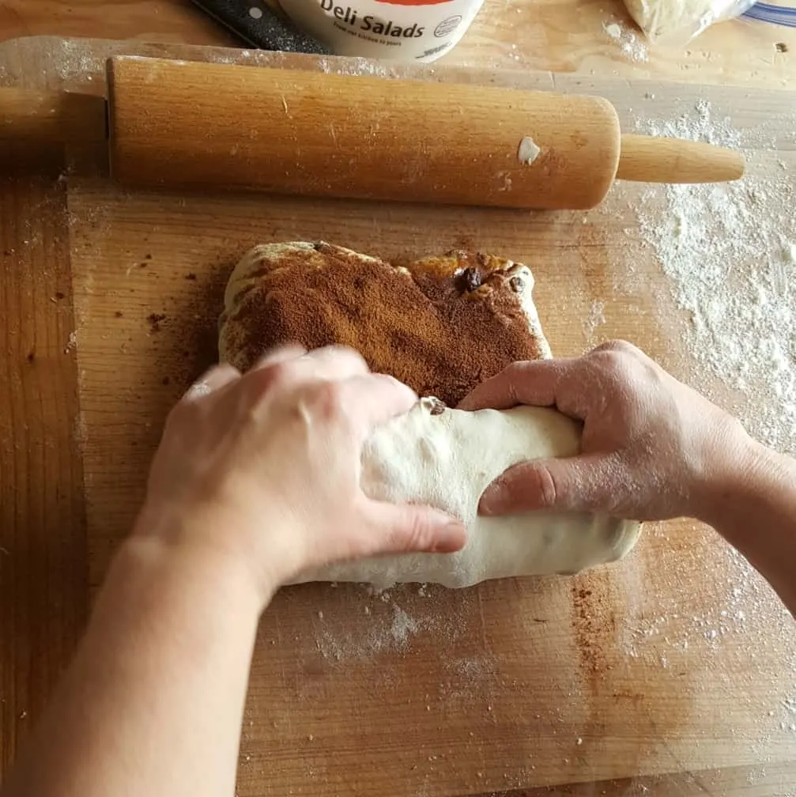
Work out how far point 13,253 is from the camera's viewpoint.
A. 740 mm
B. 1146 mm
A. 740 mm

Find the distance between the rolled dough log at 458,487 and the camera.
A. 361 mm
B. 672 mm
B. 672 mm

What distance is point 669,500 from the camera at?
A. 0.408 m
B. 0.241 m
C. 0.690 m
C. 0.690 m

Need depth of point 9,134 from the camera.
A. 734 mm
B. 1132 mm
A. 734 mm

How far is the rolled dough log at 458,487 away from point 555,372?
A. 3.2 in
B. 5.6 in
A. 3.2 in

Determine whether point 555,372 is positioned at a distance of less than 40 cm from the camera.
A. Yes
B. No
B. No

